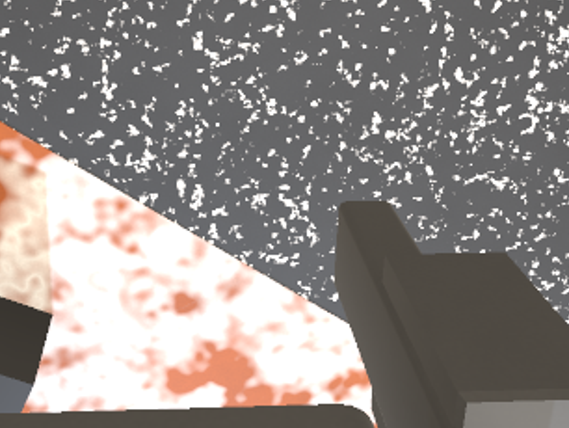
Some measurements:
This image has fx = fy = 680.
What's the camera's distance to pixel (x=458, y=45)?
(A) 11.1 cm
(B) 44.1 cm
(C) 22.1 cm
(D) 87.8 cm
C
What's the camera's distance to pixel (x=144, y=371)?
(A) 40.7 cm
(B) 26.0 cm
B
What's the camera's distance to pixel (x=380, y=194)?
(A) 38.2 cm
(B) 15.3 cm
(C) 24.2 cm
C
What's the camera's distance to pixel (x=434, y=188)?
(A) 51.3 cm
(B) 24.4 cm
B
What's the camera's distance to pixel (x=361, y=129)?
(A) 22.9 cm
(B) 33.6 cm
A
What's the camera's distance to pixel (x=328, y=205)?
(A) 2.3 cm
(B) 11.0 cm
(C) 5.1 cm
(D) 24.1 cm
D
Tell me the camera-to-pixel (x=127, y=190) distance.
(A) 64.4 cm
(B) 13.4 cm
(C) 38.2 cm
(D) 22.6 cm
D
